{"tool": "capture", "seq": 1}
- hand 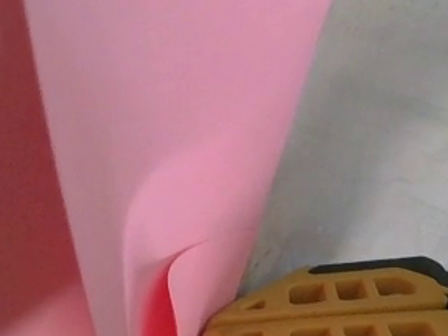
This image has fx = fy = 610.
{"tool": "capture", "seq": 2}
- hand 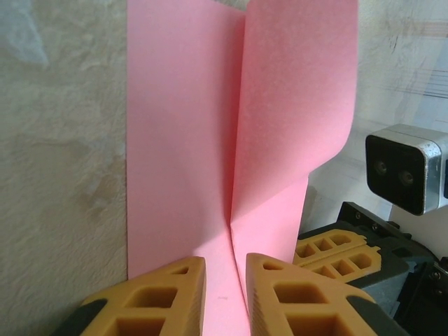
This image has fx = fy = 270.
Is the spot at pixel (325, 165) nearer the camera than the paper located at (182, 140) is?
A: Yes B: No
B
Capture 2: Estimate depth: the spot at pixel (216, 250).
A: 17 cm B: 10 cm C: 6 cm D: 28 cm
B
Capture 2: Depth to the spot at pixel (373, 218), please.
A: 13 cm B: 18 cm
B
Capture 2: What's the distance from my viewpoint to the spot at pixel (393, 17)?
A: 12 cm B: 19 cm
B
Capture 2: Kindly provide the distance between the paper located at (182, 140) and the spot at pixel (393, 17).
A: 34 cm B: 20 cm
B
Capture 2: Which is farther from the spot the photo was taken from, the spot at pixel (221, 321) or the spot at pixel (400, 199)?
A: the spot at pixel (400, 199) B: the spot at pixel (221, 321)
A
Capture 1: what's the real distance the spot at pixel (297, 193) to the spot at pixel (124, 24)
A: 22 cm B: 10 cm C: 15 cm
B
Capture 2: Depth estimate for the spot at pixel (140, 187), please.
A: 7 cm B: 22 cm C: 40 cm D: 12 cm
A
